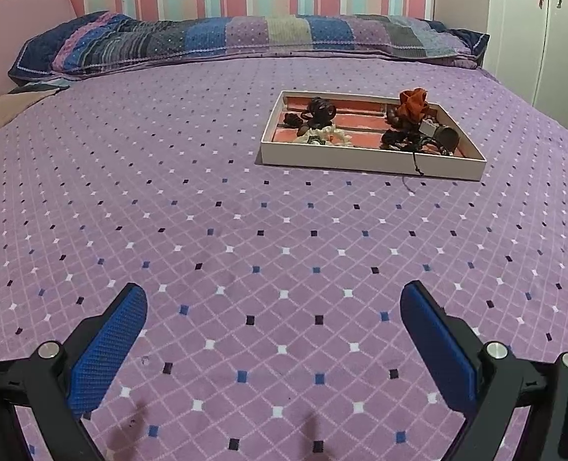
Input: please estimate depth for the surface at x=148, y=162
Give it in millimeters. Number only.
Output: 425
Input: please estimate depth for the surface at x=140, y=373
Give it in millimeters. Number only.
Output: 188
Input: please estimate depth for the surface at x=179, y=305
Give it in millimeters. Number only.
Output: 237
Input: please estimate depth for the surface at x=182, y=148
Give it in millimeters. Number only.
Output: 454
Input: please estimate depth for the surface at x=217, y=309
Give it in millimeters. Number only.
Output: 237
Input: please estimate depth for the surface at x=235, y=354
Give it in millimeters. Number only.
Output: 209
